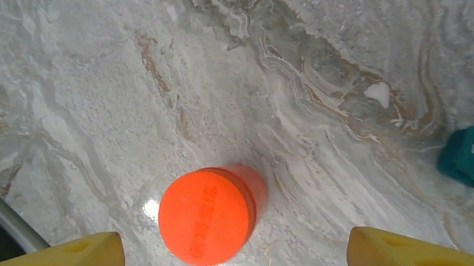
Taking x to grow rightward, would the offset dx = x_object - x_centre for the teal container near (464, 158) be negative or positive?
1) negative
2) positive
2
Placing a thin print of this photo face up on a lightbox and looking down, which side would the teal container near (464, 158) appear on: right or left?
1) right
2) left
1
